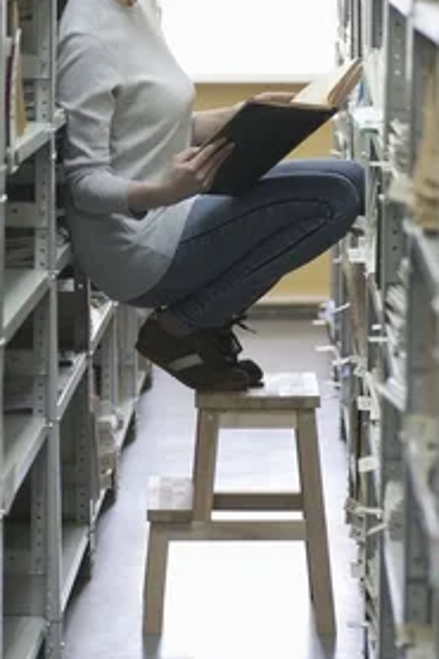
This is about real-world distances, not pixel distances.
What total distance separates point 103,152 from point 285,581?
1.47 m

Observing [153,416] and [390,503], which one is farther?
[153,416]

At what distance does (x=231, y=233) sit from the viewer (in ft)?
15.6

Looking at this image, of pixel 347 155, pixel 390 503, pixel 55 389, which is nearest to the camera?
pixel 390 503

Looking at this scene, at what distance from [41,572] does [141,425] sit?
2558 millimetres

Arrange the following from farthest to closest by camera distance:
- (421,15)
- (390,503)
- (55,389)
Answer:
(55,389), (390,503), (421,15)

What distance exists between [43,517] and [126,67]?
1041mm

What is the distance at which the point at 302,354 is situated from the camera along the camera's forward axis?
844 cm

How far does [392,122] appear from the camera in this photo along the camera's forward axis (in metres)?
3.82

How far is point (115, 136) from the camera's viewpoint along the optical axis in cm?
469

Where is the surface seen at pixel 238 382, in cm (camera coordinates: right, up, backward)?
(5, -13, -496)

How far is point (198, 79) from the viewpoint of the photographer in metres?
8.90

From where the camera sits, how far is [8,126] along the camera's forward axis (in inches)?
151

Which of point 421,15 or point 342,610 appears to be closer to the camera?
point 421,15

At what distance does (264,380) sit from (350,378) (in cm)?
139

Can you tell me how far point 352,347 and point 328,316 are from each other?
171 cm

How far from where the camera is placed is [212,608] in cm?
527

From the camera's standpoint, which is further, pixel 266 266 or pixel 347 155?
pixel 347 155

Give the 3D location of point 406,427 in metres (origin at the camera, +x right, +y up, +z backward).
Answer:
(0.29, -0.15, -3.24)

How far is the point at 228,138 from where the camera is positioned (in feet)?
14.5

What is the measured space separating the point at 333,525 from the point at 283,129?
191cm

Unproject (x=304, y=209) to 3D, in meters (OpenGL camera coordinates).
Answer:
(0.20, 0.28, -4.79)

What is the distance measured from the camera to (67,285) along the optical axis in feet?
17.1
